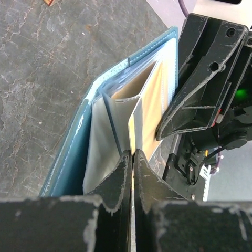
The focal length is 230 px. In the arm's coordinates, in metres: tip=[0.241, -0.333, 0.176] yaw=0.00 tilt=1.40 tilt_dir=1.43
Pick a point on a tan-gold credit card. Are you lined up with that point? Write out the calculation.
Tan-gold credit card: at (137, 118)
Going straight down, the gripper lands at: (43, 192)
Offset right in the image: about -0.013 m (as if seen from straight overhead; perspective puts the point's pixel right of the landing spot)
Offset up in the image: about 0.014 m
Image right, in the arm's axes = (cos(yaw), sin(yaw)) = (cos(0.00), sin(0.00)) = (1.000, 0.000)
Image up, in the arm's axes = (-sin(yaw), cos(yaw)) = (0.000, 1.000)
Move = offset right * image right + offset up * image up = -0.013 * (1.000, 0.000) + 0.014 * (0.000, 1.000) = (-0.013, 0.014) m
Goal = tip + move = (0.241, -0.333) + (-0.013, 0.014) = (0.228, -0.319) m
Distance to move = sqrt((-0.013)^2 + 0.014^2) = 0.019 m
Lined up (within 0.02 m)? 0.019 < 0.02, so yes
